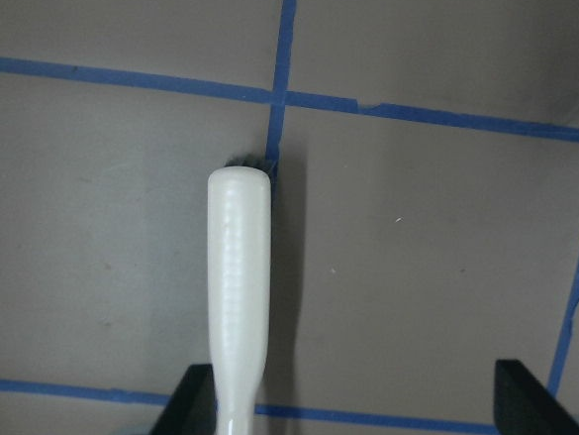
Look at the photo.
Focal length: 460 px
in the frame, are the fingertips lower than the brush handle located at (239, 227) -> Yes
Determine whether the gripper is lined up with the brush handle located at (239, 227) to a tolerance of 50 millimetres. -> No
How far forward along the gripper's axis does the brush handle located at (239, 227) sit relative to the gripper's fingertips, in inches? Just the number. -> 4.8
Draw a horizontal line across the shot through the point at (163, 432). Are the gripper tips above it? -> Yes
